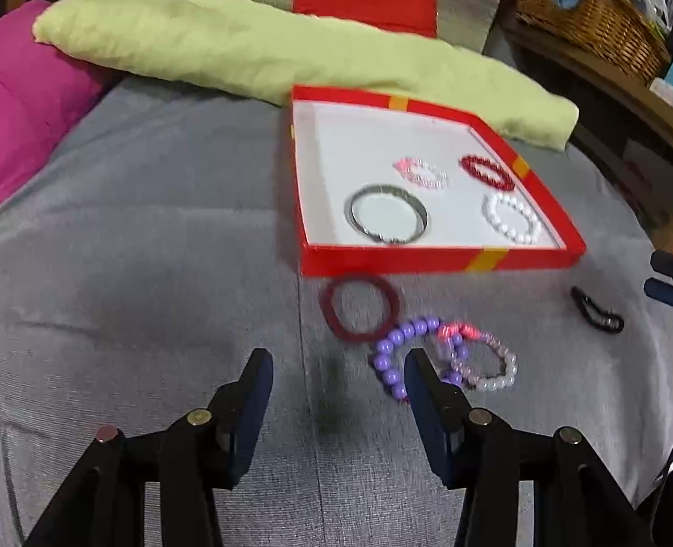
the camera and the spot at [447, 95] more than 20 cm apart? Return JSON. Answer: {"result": true}
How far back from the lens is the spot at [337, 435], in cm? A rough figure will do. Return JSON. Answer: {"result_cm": 15}
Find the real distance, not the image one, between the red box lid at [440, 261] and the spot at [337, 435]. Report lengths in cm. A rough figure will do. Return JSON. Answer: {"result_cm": 13}
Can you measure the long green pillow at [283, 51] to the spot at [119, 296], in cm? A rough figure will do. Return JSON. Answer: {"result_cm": 33}
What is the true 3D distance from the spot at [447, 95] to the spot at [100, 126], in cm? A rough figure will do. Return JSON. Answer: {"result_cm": 48}
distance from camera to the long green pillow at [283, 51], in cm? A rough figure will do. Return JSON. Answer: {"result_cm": 32}
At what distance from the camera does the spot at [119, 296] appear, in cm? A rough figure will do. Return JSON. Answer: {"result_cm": 17}
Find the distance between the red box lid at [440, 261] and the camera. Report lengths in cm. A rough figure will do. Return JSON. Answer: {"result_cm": 21}
